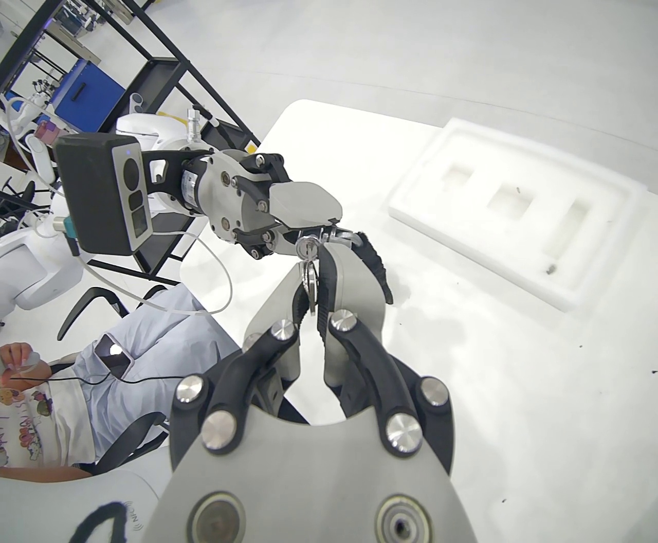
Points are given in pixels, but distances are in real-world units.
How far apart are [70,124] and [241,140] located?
4.472ft

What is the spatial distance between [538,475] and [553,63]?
165.7 cm

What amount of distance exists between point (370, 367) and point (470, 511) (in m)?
0.433

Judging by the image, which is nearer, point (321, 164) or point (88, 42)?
point (321, 164)

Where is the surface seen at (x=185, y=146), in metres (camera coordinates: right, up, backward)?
(-0.129, 0.110, -0.231)

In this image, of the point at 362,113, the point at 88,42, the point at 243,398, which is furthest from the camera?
the point at 88,42

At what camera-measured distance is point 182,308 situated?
0.754m

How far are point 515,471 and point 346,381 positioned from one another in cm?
40.7

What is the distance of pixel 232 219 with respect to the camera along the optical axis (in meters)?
0.211

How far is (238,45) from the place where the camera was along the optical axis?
235.1 centimetres

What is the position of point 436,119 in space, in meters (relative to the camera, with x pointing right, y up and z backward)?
(0.586, 0.721, -1.203)

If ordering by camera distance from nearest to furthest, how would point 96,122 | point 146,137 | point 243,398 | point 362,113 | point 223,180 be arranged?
point 243,398, point 223,180, point 146,137, point 362,113, point 96,122

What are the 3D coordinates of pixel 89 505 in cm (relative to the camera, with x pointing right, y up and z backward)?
(-25.9, -27.4, -23.8)

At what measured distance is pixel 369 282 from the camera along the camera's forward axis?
0.100 m

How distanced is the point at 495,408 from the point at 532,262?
0.214 m

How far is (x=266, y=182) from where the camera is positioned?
0.619ft

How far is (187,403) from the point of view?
6.5cm

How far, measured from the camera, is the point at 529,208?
14.01 inches

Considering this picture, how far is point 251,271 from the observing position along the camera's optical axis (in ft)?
1.869

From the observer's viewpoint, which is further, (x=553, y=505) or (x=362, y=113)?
(x=362, y=113)

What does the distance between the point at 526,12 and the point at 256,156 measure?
202.5cm

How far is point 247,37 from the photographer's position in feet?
7.626

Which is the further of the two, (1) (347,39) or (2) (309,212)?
(1) (347,39)
